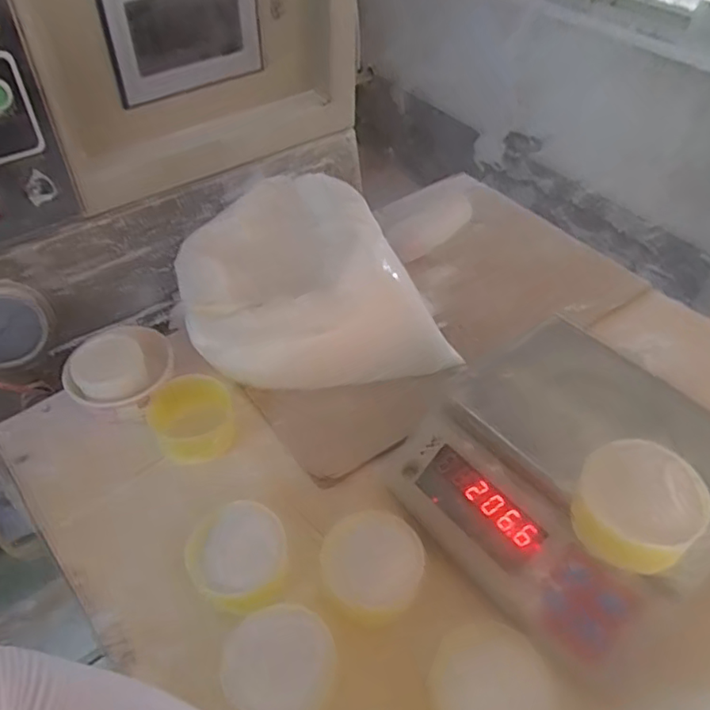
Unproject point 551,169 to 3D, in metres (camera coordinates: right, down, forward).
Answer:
(0.712, -0.675, 2.195)

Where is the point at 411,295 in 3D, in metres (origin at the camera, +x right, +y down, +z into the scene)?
(0.071, -0.074, 0.756)

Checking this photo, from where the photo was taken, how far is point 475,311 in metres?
0.834

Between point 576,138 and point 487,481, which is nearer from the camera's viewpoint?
point 487,481

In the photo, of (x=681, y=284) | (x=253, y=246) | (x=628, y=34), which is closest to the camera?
(x=253, y=246)

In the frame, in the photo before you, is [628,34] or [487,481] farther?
[628,34]

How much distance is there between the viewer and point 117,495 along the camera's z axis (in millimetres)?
638

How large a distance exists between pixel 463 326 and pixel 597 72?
1.445m

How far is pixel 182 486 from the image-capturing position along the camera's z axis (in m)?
0.647

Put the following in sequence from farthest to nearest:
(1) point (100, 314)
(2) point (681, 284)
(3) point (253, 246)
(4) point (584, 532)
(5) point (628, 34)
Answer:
(2) point (681, 284), (5) point (628, 34), (1) point (100, 314), (3) point (253, 246), (4) point (584, 532)

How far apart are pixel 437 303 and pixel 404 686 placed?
49.1cm

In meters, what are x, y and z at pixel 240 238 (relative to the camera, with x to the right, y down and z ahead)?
(-0.132, -0.134, 0.695)

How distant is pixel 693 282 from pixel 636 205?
0.323m

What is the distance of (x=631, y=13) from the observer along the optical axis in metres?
1.692

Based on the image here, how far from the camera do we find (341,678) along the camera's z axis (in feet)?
1.683

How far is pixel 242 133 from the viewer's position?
0.770 metres

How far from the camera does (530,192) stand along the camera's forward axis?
2284mm

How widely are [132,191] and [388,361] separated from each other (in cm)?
36.4

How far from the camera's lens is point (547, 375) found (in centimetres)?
59.9

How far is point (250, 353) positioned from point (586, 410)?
1.152 feet

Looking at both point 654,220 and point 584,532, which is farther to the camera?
point 654,220

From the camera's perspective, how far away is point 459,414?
0.592m

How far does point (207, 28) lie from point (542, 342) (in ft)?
1.569
